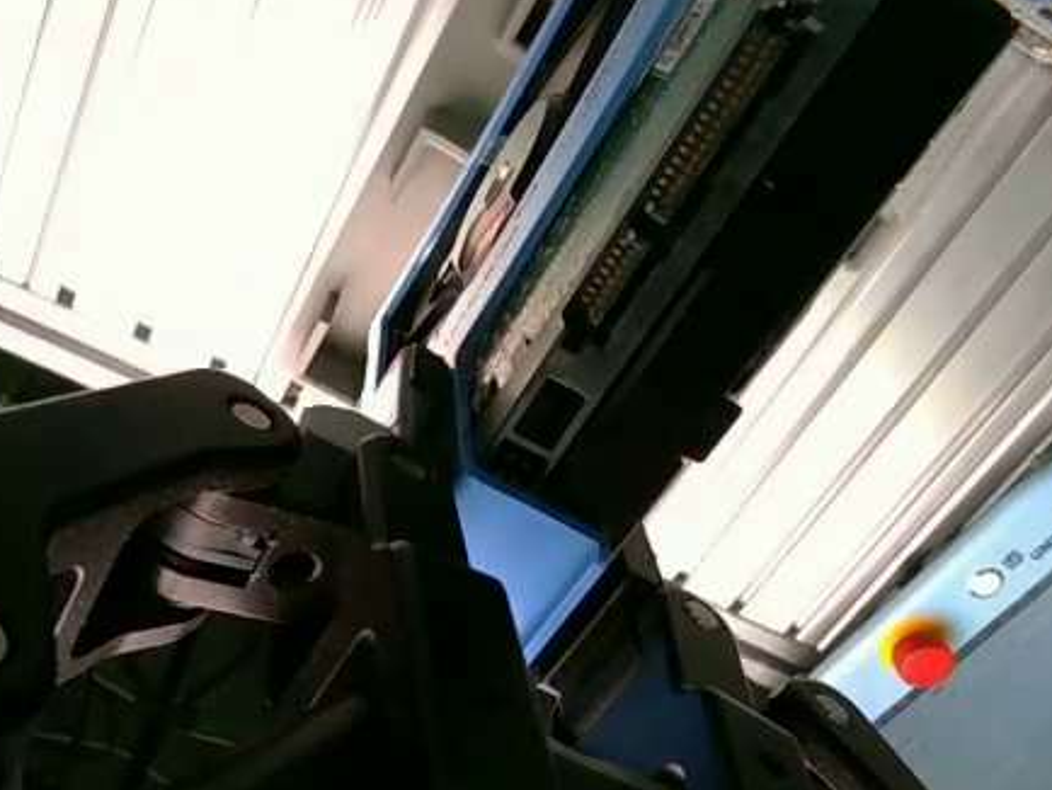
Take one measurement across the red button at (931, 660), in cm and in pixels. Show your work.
True span ≈ 3.0 cm
Edges: (893, 660), (953, 660)
Apparent span = 953 − 893 = 60 px
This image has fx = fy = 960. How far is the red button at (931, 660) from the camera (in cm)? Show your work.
Distance = focal length × true span ÷ apparent span = 960 × 3.0 ÷ 60 = 48.0 cm
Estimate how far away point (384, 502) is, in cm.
10.7
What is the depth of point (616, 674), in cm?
12.6
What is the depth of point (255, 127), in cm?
42.6
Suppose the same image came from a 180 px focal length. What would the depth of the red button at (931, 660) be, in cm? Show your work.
Distance = focal length × true span ÷ apparent span = 180 × 3.0 ÷ 60 = 9.0 cm
